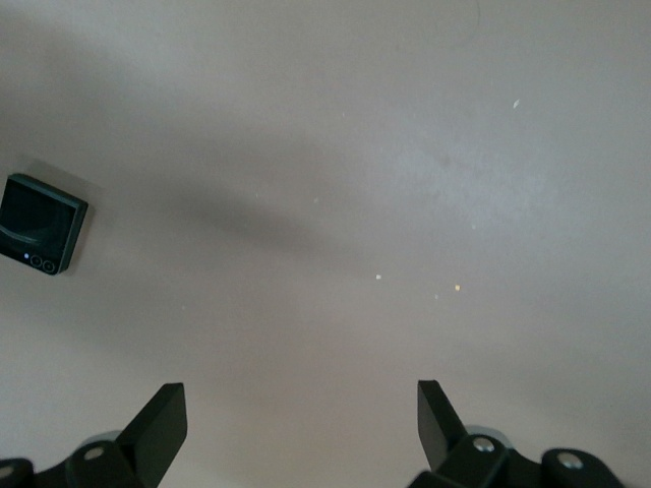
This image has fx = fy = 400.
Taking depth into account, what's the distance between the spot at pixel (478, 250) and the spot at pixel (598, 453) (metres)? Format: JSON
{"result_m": 0.28}
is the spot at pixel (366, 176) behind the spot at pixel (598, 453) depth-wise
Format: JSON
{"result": false}
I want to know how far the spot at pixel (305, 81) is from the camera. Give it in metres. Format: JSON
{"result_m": 0.36}
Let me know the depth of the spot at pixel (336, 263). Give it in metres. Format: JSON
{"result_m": 0.40}
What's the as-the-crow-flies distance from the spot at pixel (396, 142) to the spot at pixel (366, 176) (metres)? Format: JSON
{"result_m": 0.04}
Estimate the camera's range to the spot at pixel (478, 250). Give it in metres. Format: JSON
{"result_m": 0.39}
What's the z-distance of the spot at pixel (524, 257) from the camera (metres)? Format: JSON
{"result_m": 0.39}
